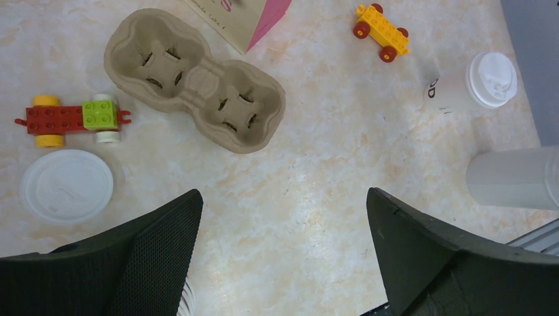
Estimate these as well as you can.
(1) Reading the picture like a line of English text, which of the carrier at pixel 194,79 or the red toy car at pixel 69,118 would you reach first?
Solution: the red toy car
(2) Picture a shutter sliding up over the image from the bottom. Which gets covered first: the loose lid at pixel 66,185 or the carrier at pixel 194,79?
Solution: the loose lid
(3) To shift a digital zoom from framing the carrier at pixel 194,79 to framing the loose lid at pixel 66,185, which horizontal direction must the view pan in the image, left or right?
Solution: left
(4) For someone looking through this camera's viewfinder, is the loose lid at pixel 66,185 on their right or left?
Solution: left
